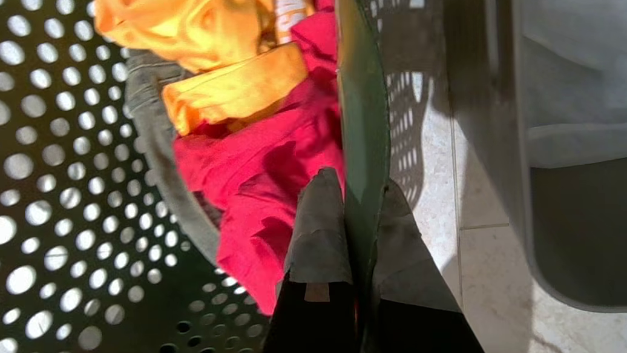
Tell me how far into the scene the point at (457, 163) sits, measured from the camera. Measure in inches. Approx. 16.0in
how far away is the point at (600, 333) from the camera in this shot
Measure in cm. Approx. 42.2cm
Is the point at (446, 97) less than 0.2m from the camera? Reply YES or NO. NO
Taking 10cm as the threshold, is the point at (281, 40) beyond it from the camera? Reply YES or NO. YES
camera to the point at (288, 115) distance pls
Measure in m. Approx. 0.281m
